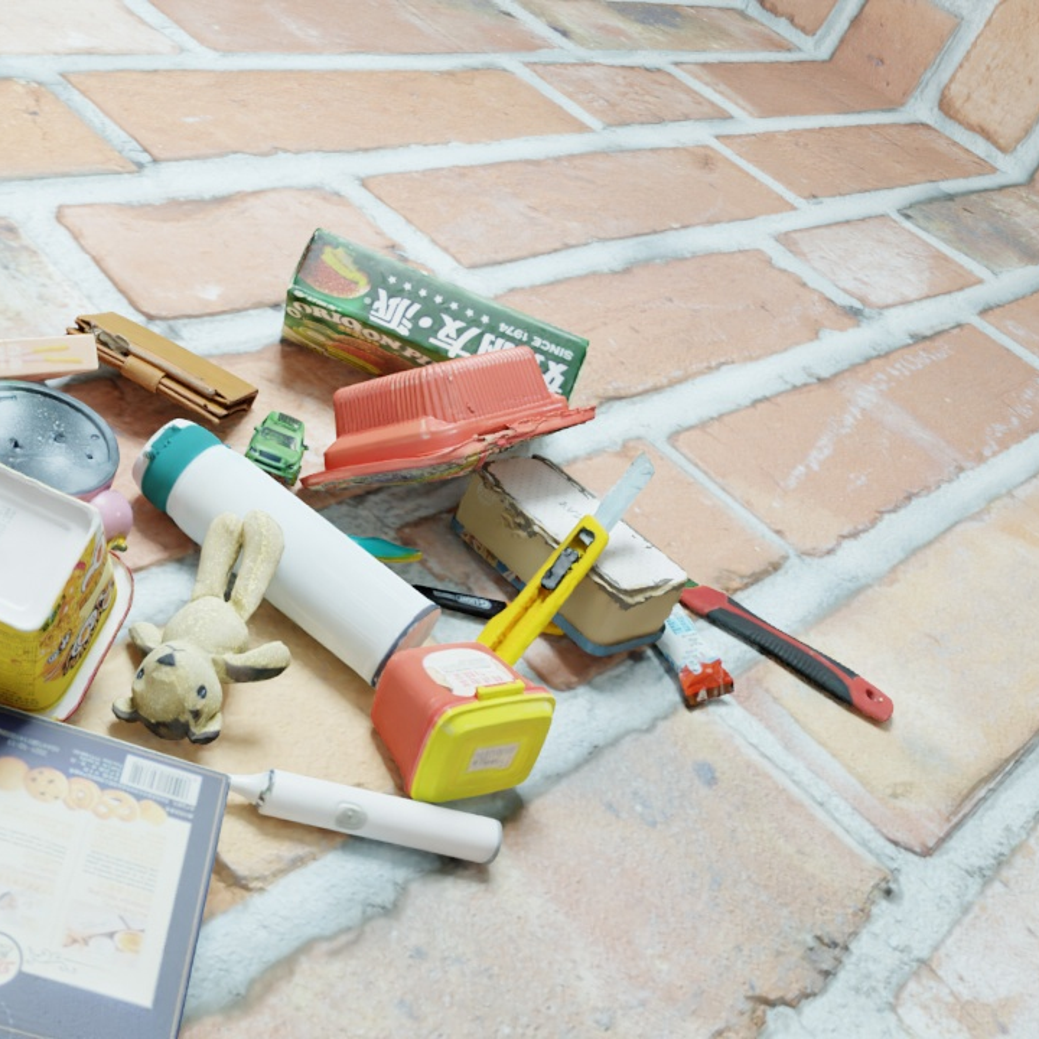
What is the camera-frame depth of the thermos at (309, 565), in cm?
86.8
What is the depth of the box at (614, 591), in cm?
96.4
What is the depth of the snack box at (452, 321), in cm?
108.0
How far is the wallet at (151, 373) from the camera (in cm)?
98.5
